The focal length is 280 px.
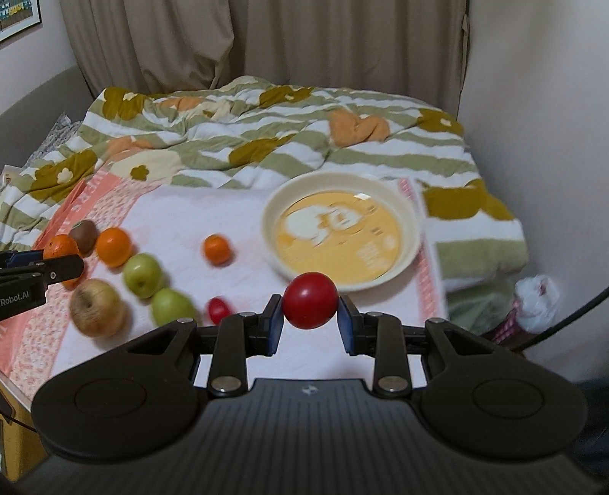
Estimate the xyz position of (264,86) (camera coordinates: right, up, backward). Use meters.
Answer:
(-0.203, 0.689, -1.188)

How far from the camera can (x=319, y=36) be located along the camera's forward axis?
44.68 inches

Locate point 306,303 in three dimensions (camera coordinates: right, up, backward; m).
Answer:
(-0.001, -0.033, -0.133)

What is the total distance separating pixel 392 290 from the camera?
0.31 meters

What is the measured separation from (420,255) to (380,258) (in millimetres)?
52

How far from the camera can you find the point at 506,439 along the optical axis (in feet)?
0.10

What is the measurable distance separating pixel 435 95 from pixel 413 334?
60.73 inches

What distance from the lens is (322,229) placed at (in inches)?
14.65

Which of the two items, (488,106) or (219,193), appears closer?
(219,193)

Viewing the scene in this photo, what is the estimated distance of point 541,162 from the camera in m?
0.60

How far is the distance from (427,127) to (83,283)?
1075 mm

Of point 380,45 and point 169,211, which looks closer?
point 169,211

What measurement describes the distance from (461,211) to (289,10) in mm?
1211

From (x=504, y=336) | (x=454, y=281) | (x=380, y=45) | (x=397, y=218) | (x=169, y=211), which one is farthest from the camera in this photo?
(x=380, y=45)

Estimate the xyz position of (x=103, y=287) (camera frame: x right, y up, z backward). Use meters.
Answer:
(-0.231, -0.060, -0.256)

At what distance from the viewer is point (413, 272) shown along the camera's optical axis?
0.33m

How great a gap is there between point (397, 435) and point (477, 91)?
131.5 centimetres

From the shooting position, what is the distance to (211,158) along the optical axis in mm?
813

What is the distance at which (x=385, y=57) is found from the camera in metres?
1.17

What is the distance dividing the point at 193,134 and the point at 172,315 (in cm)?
86.5

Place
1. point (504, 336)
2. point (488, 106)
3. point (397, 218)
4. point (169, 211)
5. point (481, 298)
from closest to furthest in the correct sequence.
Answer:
point (397, 218) < point (169, 211) < point (481, 298) < point (504, 336) < point (488, 106)

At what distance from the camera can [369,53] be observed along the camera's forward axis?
45.82 inches
